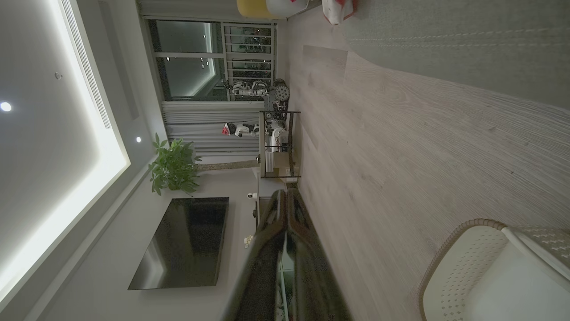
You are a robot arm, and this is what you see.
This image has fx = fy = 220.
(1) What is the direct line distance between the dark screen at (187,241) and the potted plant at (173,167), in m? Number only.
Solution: 1.70
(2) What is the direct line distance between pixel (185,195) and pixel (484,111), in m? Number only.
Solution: 3.47
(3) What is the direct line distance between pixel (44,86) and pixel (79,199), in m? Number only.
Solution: 1.35
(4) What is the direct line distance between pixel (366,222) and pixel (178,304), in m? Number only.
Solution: 1.89
